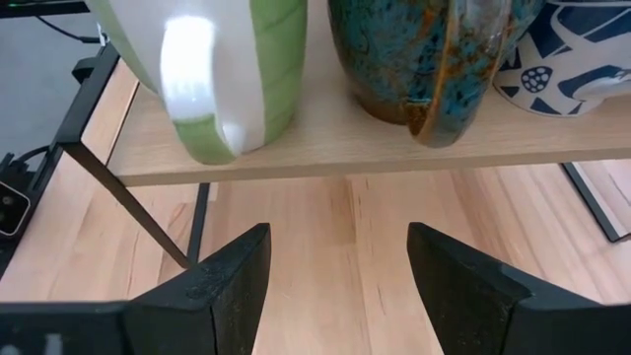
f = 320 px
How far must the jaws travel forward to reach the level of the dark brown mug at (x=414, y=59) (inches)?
1.9 in ahead.
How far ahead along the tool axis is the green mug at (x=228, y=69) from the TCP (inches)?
That'd be 1.2 in.
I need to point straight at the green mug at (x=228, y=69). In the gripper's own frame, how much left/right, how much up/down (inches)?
You'd move 1.7 in to the left and 2.1 in up.
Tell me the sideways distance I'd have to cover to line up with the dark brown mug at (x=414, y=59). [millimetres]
Approximately 33 mm to the right.
